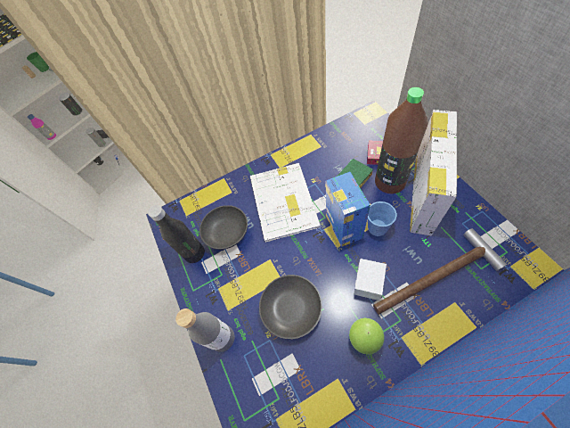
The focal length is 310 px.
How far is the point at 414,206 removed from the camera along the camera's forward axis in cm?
81.6

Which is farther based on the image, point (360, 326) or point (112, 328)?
point (112, 328)

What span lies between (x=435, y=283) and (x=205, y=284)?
0.570 metres

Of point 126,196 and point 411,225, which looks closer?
point 411,225

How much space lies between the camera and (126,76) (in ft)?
3.104

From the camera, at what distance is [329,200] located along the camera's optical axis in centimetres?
76.3

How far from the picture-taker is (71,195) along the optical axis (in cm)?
192.9

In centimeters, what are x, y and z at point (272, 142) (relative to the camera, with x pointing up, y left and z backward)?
(33.8, 6.1, -147.3)

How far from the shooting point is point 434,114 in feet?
2.535

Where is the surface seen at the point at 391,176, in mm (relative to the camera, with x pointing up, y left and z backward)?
(100, -281, -824)

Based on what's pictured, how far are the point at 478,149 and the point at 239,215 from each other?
2.473 ft

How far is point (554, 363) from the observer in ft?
0.621

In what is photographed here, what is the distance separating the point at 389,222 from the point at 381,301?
8.15 inches

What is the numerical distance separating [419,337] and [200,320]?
1.568ft

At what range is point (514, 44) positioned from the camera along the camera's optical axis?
0.721 meters

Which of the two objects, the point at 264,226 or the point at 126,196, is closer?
the point at 264,226

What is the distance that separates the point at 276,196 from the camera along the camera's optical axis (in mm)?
917
